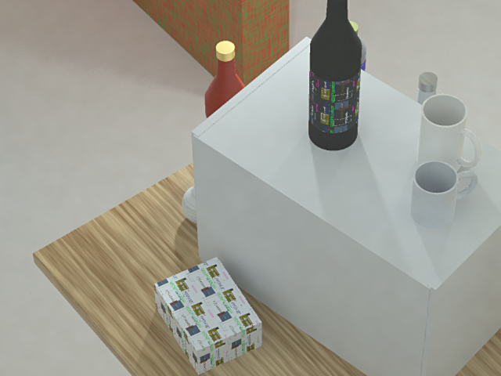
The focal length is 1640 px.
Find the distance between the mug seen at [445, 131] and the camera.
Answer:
About 2.40 metres.
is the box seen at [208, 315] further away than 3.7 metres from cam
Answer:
nope
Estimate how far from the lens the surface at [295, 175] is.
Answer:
2.48 metres from the camera.
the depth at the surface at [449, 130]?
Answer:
Somewhere near 2.40 metres.
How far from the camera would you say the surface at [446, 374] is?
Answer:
Maybe 2.57 metres.
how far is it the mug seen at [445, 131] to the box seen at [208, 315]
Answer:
My estimate is 0.50 metres.
